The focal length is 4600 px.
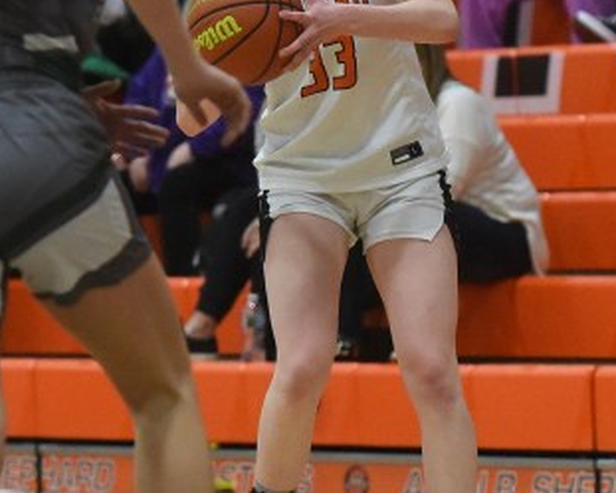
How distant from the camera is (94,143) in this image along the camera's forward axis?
6.54 meters

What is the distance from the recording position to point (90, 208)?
21.2 ft

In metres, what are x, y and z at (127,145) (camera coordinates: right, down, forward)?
(-0.28, -0.16, 7.10)

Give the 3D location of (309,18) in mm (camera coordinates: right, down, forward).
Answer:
(4, -421, 8500)

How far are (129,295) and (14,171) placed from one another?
26 cm

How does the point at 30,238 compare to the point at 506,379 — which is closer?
the point at 30,238

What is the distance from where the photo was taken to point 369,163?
9.36m

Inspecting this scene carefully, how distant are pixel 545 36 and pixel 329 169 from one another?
813 centimetres

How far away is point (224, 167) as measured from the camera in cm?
1540

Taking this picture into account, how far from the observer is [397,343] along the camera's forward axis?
9202mm

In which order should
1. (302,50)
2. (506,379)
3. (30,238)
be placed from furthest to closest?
(506,379) → (302,50) → (30,238)

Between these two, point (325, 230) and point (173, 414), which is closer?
point (173, 414)

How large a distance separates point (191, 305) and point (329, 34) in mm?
6451

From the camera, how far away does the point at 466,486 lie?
9.25 meters

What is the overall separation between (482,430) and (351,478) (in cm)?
60

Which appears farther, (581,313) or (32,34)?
(581,313)

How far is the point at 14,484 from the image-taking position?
14.6m

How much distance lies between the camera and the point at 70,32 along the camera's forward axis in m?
6.68

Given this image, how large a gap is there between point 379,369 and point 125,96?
3.29 meters

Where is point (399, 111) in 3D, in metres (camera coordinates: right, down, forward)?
(0.19, -0.28, 9.45)

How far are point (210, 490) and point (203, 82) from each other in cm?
75

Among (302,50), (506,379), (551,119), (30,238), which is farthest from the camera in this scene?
(551,119)

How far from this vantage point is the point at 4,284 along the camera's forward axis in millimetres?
6512
